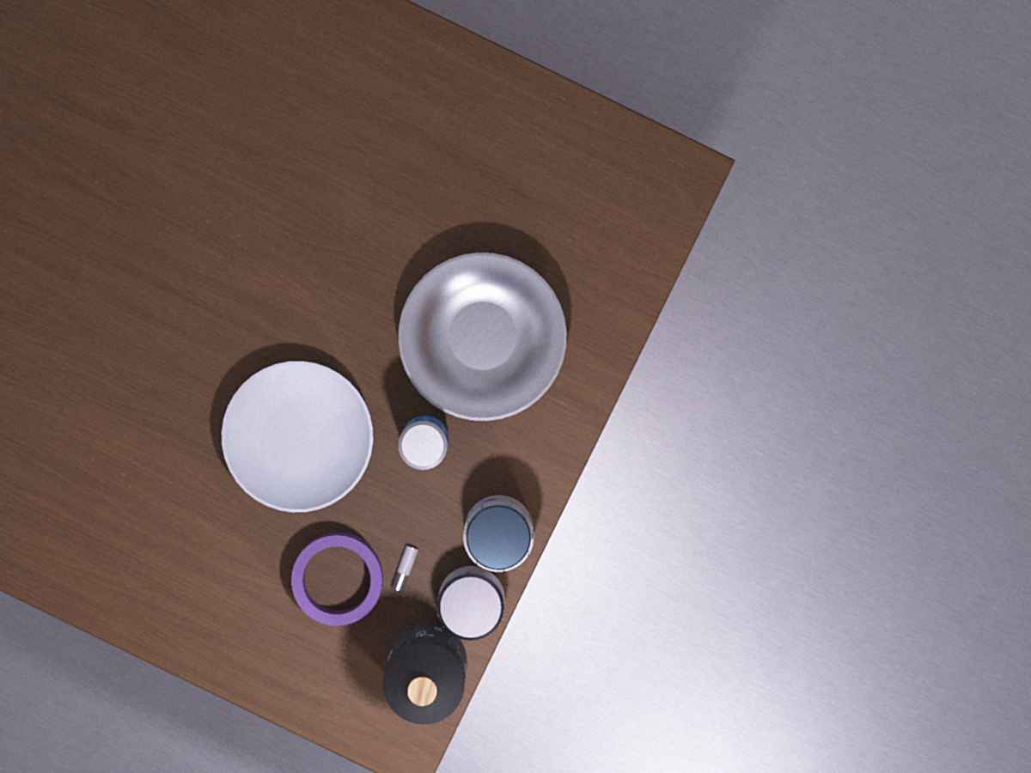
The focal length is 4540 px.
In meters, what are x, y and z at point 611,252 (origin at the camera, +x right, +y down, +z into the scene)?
(0.107, -0.150, 5.071)

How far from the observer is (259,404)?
16.632 ft

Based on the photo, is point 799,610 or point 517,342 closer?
point 517,342

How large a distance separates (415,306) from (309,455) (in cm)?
20.7

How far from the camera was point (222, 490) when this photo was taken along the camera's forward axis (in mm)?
5082

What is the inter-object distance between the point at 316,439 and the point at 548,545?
90.8cm

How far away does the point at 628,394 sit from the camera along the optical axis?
592.3 centimetres

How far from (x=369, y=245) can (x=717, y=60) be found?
974 mm

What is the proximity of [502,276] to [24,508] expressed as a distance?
595mm

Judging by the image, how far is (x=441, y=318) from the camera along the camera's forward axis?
5070 millimetres

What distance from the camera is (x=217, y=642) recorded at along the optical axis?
5.089 meters

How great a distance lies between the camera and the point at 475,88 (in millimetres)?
5064

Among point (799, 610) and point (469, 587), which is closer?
point (469, 587)

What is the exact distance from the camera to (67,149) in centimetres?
506.7

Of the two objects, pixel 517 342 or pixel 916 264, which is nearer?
pixel 517 342

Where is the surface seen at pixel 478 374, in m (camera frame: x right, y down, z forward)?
(-0.041, -0.014, 5.073)

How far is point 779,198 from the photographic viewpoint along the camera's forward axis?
5.913m
